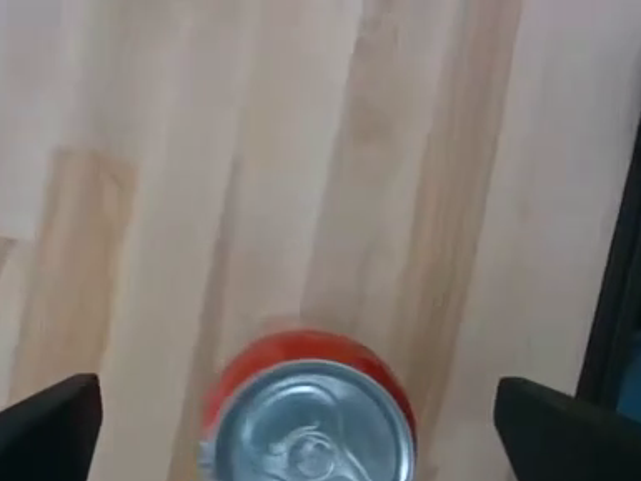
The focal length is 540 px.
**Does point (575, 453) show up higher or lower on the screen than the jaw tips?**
Lower.

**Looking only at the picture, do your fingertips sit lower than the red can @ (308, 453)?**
No.

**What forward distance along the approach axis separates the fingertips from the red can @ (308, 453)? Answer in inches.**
1.0 inches.

